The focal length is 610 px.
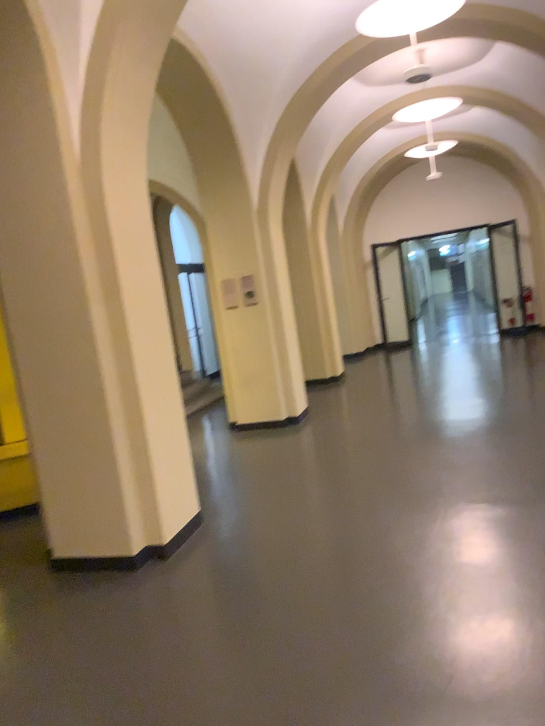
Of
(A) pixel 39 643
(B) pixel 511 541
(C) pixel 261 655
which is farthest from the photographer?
(B) pixel 511 541

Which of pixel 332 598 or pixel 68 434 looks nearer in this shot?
pixel 332 598

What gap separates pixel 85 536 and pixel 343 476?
1.91m

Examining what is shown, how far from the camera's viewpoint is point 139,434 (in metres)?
3.53

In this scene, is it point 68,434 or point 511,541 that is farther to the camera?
point 68,434

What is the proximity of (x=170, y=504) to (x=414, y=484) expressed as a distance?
5.44ft

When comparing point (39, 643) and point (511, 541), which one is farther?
point (511, 541)

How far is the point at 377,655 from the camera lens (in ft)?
7.68

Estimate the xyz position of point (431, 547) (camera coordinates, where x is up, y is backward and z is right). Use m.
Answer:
(-1.01, -3.19, 0.84)

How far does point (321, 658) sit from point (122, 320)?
6.73 feet

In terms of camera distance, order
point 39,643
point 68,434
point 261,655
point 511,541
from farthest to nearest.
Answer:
1. point 68,434
2. point 511,541
3. point 39,643
4. point 261,655

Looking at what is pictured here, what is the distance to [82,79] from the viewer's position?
3.29m

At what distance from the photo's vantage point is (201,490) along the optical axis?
4.54 meters

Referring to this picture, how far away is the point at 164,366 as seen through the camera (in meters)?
3.67

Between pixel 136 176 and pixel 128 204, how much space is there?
0.67 ft

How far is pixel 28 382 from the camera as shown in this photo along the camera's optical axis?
11.8 ft

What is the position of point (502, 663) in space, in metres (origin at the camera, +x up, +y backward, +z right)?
(-1.12, -2.20, 0.84)

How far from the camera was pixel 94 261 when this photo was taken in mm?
3400

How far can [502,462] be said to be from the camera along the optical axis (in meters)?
4.34

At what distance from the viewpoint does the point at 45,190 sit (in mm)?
3348

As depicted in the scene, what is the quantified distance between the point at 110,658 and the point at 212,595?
0.58 m

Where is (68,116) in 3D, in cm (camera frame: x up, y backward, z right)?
(131, -332, -111)

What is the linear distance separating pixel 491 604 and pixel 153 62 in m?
3.29
